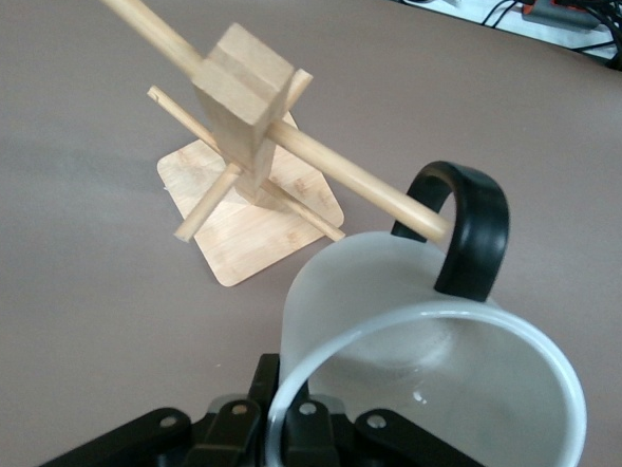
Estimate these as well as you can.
- Is the peg located at (358, 181) nearer to the camera than the surface at (83, 466), or the other way round?
A: the surface at (83, 466)
B: the peg located at (358, 181)
- A: the surface at (83, 466)
- Would you say the surface at (569, 255) is behind the surface at (49, 394), depth-wise, from the camera's view?
A: Yes
B: No
- A: Yes
- need distance the surface at (219, 385) to the peg located at (358, 181)
A: 1324 millimetres
B: 381 millimetres
C: 710 millimetres
D: 204 millimetres
- B: 381 millimetres
- 200 millimetres — is the surface at (219, 385) closer than that to the camera?
A: No
B: Yes
- A: No
- Checking: how far is the surface at (60, 151) from my camera right now?
A: 443 millimetres
B: 779 millimetres
- A: 443 millimetres
